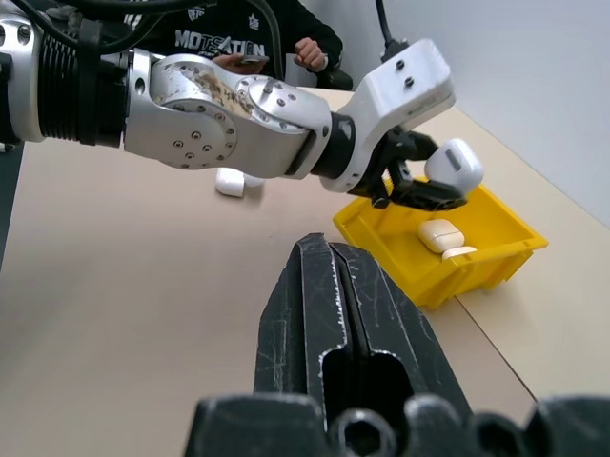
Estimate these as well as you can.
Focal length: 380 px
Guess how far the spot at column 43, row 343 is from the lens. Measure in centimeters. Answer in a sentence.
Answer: Relative to the camera, the spot at column 43, row 343 sits at a depth of 24.4 cm.
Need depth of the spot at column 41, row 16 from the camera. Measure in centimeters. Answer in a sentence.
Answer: The spot at column 41, row 16 is at a depth of 18.3 cm.
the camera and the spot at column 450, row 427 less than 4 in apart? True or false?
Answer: True.
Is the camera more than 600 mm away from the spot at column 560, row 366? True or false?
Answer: False.
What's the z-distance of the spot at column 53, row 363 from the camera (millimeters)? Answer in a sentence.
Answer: The spot at column 53, row 363 lies at roughly 237 mm from the camera.
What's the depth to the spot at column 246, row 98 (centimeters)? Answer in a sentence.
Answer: The spot at column 246, row 98 appears at a camera distance of 23.3 cm.
